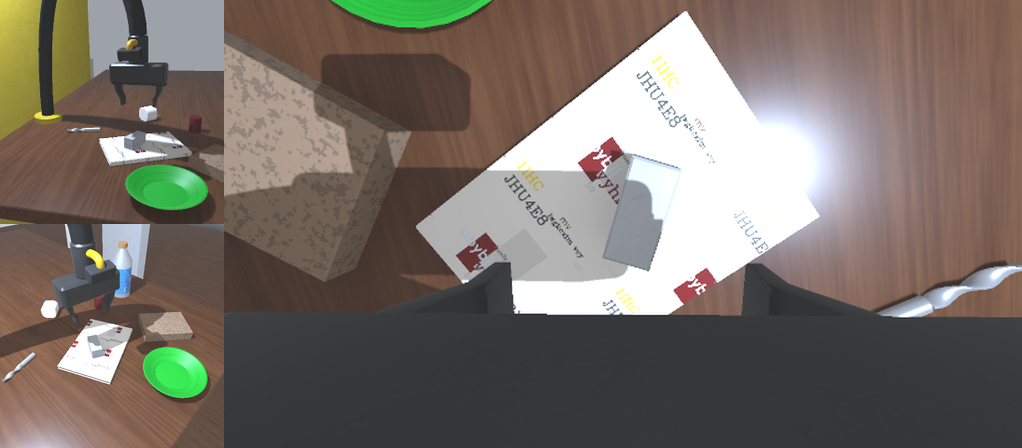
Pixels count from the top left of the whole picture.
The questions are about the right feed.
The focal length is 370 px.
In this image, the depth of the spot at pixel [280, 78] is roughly 7.6in.
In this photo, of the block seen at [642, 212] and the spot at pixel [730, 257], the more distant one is the spot at pixel [730, 257].
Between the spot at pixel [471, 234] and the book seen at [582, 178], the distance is 3.0in.
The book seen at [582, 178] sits 8.5in from the camera.
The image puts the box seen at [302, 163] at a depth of 8.0in.
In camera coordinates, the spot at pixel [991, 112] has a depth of 8.1in.
